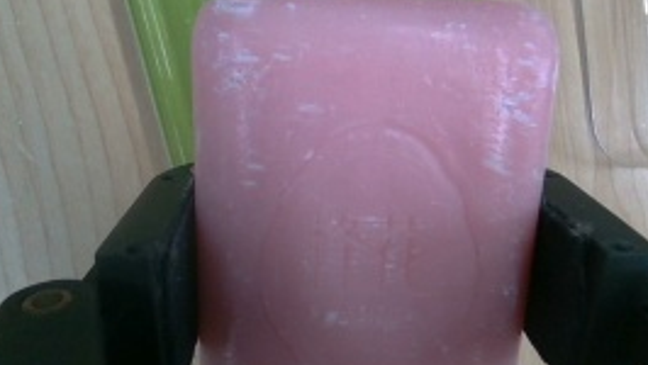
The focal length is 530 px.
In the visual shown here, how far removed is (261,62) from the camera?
2.64 inches

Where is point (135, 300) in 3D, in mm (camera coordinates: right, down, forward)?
(-23, 15, 65)

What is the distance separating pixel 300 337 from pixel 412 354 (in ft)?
0.053

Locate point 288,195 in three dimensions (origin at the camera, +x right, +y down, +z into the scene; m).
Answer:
(-0.005, 0.002, 0.071)

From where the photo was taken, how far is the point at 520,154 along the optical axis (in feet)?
0.228

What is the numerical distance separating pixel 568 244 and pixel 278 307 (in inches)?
1.62

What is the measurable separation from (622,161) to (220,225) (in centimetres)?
18.6

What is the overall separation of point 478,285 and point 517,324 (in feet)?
0.034

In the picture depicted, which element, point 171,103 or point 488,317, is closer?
point 488,317

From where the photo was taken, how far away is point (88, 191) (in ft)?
0.536

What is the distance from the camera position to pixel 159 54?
0.431 ft

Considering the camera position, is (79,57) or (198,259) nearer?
(198,259)

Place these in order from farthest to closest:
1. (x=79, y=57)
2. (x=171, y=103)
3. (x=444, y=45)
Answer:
(x=79, y=57) → (x=171, y=103) → (x=444, y=45)

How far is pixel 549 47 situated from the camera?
0.219 ft

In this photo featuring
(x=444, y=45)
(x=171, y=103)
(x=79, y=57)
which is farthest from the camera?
(x=79, y=57)

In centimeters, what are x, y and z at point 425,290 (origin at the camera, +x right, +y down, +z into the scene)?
(1.4, 1.5, 7.4)

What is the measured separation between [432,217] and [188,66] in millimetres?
88

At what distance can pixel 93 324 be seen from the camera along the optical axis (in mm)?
60

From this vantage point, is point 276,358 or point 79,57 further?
point 79,57

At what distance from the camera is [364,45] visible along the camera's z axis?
66mm

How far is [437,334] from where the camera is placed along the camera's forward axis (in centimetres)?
7.5

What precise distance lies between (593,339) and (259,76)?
56mm

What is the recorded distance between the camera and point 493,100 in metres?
0.067
